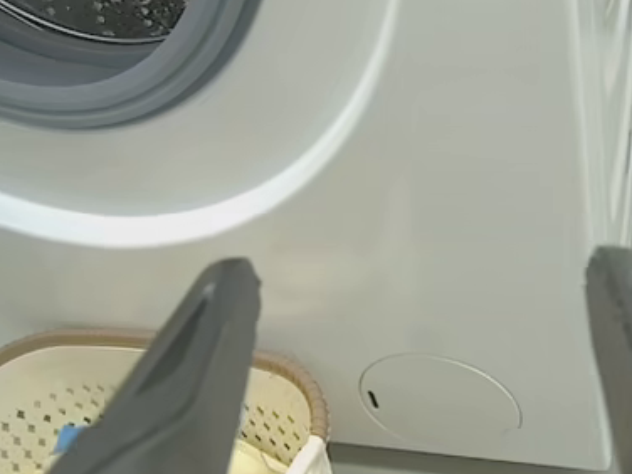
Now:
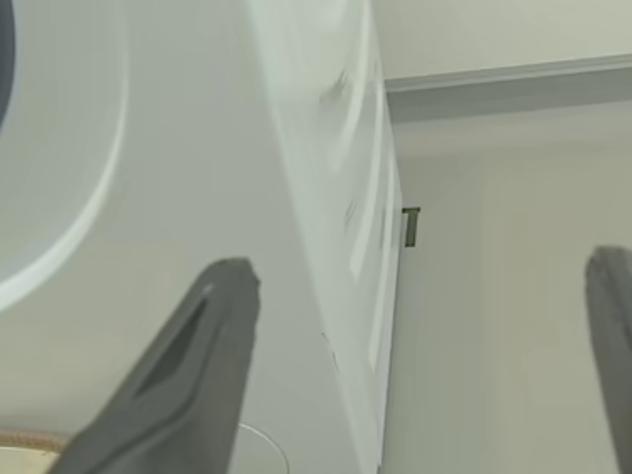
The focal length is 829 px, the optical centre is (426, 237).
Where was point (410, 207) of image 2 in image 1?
out of view
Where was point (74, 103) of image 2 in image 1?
[334, 2]
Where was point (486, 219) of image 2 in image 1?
out of view
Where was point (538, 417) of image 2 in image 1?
out of view
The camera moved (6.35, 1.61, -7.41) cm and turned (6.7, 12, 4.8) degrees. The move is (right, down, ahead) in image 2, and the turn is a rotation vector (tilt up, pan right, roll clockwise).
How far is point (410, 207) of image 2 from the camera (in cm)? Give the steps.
Match in image 1: out of view, so can't triangulate
Depth ≈ 105.6 cm
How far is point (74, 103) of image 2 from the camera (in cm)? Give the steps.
Match in image 1: (334, 2)
Lens distortion: small
With the camera's turn undone = (334, 2) rotated by (-6.7, -12, -4.8) degrees = (140, 111)
Disparity in x = 140 − 74 = 66 px
Pixels from centre = 140 − 426 = -286 px
Depth = (focal length × move right − pixels from centre × move ahead) ÷ disparity = (829 × 6.35 − (-286) × (-7.41)) ÷ 66 = (5264.15 − 2119.26) ÷ 66 = 3144.89 ÷ 66 = 47.6 cm
